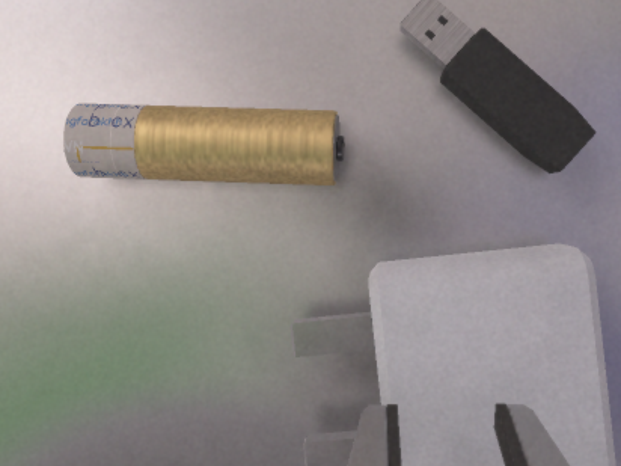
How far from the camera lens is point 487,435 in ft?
0.346

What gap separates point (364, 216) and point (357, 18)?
0.131ft

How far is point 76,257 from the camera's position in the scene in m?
0.135

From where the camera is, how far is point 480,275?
105 millimetres

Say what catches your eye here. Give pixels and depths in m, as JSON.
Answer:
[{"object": "plug", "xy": [471, 364], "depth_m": 0.105}, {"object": "battery", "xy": [204, 144], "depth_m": 0.116}]

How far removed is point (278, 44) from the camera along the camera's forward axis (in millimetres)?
128

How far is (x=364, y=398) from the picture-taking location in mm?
129

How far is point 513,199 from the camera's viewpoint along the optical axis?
0.123m

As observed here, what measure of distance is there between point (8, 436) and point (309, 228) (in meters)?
0.076

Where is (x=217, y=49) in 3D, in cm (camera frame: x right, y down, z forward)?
(-1.9, -3.8, 12.9)

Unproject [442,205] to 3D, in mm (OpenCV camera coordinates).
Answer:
(27, -5, 125)

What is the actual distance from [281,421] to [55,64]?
3.42 inches

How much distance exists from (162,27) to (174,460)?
8.9cm

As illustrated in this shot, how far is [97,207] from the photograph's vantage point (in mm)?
134

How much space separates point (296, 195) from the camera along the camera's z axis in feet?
0.422
